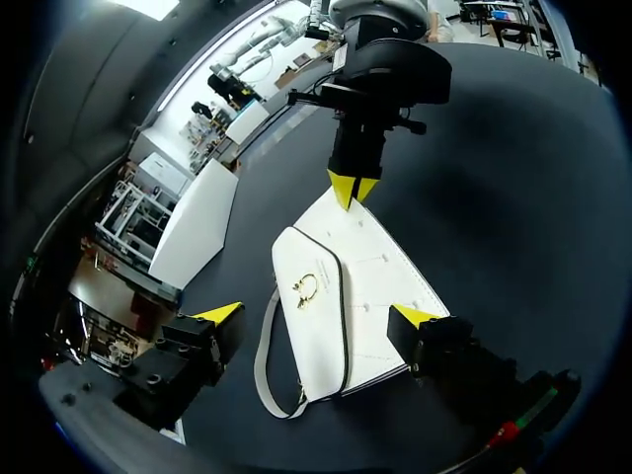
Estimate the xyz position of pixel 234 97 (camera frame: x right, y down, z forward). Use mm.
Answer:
(-1732, -2955, 3511)

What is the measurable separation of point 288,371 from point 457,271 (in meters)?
0.22

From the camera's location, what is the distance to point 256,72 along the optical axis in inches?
141.77

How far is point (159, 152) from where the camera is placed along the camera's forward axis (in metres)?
3.95

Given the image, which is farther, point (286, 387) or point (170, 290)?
point (170, 290)

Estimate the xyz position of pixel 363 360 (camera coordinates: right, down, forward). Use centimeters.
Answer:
(3.5, 9.2, 13.1)

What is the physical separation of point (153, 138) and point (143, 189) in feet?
5.20

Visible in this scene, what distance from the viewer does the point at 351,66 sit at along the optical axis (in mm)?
118

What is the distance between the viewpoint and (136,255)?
7.116ft

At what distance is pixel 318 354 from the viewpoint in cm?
15.5

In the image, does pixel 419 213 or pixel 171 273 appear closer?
pixel 419 213

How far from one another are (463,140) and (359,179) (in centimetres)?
18.4

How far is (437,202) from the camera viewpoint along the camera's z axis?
211 millimetres

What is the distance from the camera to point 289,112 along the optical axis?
0.95 m

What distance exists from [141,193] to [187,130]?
91.50 inches

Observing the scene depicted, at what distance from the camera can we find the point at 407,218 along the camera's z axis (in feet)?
0.75

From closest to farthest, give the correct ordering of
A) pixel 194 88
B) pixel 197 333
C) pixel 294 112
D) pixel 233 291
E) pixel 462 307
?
pixel 197 333
pixel 462 307
pixel 233 291
pixel 294 112
pixel 194 88

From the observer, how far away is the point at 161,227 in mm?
3157

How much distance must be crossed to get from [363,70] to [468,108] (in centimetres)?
27.8

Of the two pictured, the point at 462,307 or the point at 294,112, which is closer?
the point at 462,307

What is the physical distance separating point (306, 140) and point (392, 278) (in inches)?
19.98

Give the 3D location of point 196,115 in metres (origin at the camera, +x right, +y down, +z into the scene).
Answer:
(-3.103, -3.129, 4.111)

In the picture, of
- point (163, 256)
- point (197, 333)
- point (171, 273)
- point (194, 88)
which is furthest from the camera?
point (194, 88)
